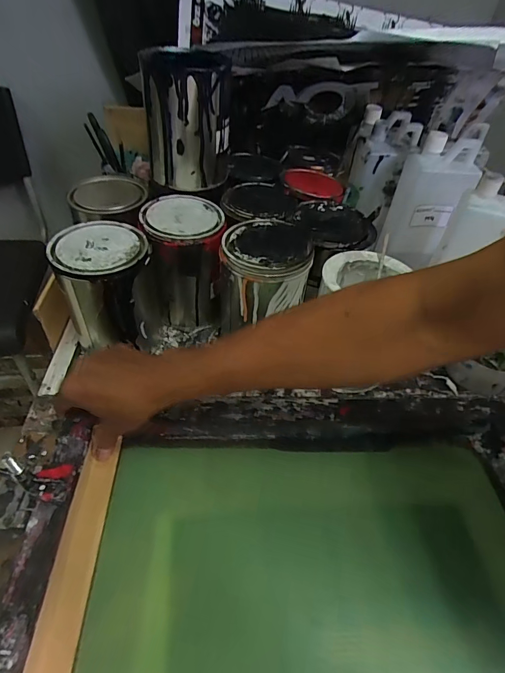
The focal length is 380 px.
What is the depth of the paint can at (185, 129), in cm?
50.8
